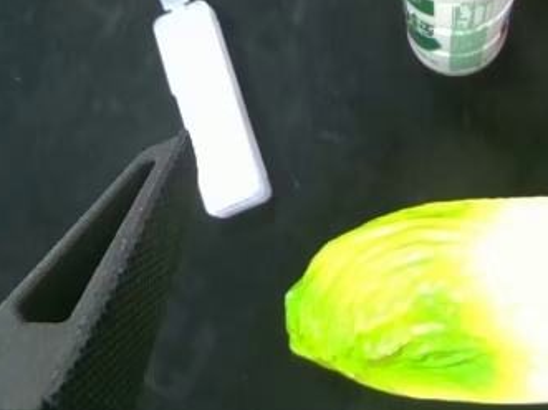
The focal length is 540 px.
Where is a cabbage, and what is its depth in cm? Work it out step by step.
Location: (459, 303)
Edge pixels: (465, 200), (473, 400)
Span in pixels = √((473 − 465)² + (400 − 200)²) = 200 px
True span ≈ 8.3 cm
Depth = focal length × true span ÷ span in pixels = 540 × 8.3 ÷ 200 = 22.4 cm
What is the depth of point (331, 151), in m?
0.295
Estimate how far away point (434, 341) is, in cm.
21.0
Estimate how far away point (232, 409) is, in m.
0.283
